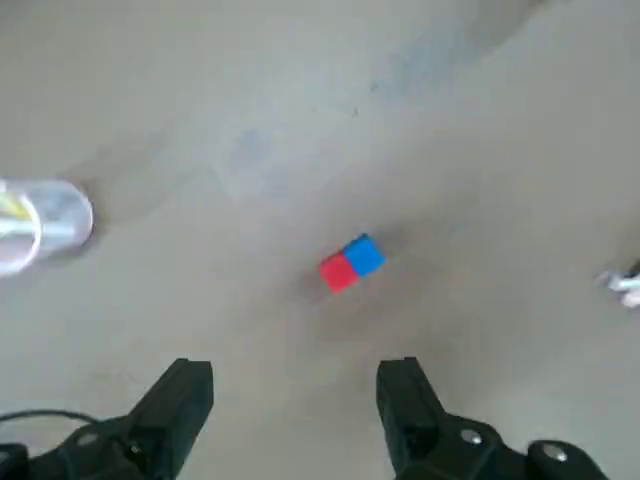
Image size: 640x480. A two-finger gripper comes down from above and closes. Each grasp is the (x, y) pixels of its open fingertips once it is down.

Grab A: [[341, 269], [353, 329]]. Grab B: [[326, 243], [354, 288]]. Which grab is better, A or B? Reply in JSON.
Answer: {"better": "B", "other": "finger_hits_object"}

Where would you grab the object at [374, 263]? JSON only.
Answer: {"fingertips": [[337, 241], [363, 279]]}

